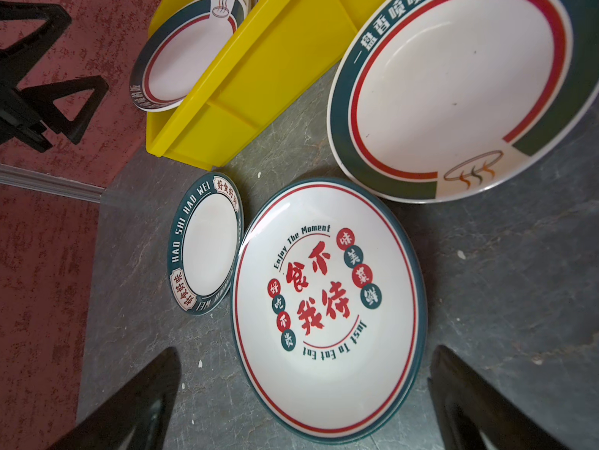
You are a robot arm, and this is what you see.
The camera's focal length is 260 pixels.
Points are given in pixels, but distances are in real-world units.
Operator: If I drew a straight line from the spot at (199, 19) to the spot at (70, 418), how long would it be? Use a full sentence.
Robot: The segment joining the spot at (199, 19) and the spot at (70, 418) has a length of 85 cm.
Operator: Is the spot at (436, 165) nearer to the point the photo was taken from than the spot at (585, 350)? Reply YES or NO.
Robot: NO
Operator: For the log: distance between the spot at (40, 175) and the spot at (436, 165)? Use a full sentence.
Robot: The segment joining the spot at (40, 175) and the spot at (436, 165) has a length of 97 cm.
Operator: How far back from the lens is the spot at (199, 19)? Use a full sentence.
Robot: In this image, the depth of the spot at (199, 19) is roughly 34 cm.
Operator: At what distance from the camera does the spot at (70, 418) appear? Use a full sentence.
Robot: The spot at (70, 418) appears at a camera distance of 62 cm.
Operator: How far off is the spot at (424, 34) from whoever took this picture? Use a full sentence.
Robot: Relative to the camera, the spot at (424, 34) sits at a depth of 21 cm.
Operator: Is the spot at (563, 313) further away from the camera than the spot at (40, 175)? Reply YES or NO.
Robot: NO
